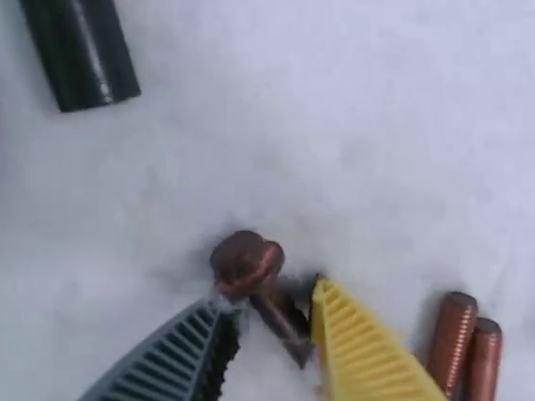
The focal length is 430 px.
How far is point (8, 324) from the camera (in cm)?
12.7
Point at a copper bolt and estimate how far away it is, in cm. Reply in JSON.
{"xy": [250, 266], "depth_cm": 11.1}
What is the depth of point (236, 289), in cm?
11.3
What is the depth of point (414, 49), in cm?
11.1
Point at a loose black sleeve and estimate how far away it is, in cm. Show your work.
Location: (80, 48)
Edge pixels: (38, 55), (122, 30)
Span in the image = sqrt((122 - 38)**2 + (55 - 30)**2) = 88 px
True span ~ 1.8 cm
Depth = focal length * true span / span in the image = 430 * 1.8 / 88 = 8.8 cm
